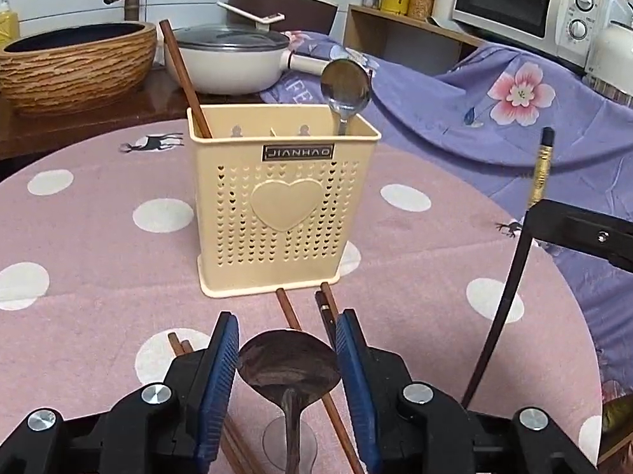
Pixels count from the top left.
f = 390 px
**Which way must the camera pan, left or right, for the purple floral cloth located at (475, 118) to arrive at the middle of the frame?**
Right

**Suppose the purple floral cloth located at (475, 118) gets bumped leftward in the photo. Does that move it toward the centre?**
Yes

